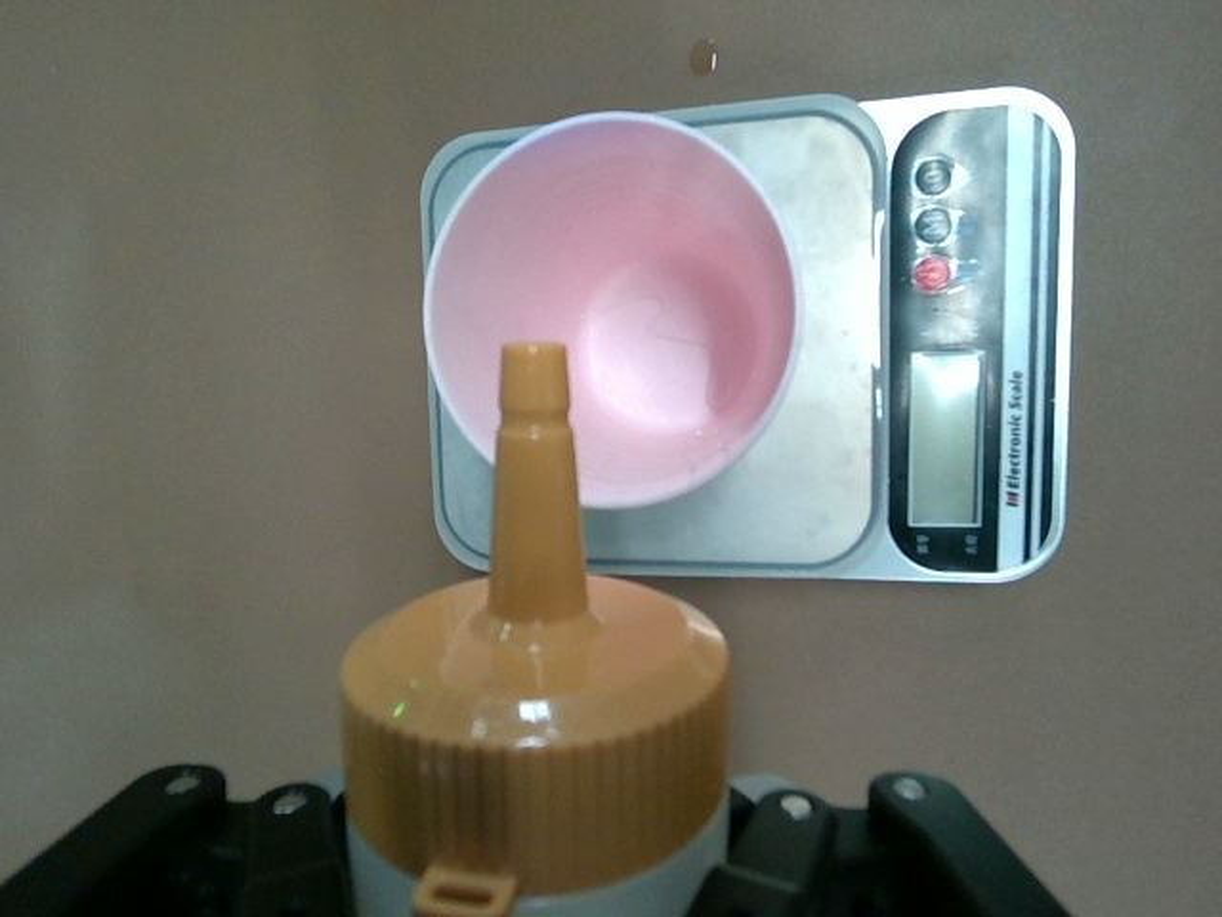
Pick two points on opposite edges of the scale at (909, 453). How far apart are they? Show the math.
Physical size ≈ 14.1 cm
Edges: (823, 576), (834, 95)
Size in pixels = √((834 - 823)² + (576 - 95)²) = 481 px
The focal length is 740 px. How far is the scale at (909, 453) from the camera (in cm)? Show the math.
Depth = focal length · physical size / size in pixels = 740 · 14.1 / 481 = 21.7 cm
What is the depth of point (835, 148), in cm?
21.3
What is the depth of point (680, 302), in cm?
21.8
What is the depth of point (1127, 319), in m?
0.232
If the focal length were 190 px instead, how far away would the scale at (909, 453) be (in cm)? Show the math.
Depth = focal length · physical size / size in pixels = 190 · 14.1 / 481 = 5.6 cm
